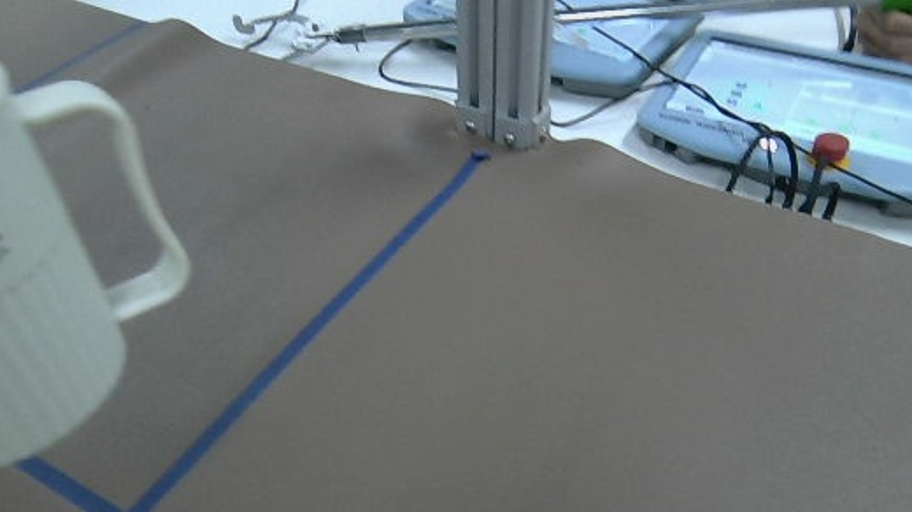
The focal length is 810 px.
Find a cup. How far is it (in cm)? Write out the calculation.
Position in the image: (2, 344)
Endpoints: (34, 90), (34, 453)
Size in the image = 453 - 90 = 363 px
Real size: about 11.7 cm
Depth = focal length * real size / size in the image = 810 * 11.7 / 363 = 26.1 cm
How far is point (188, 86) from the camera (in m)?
0.685
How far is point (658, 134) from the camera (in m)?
0.755
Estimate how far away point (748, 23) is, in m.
0.927
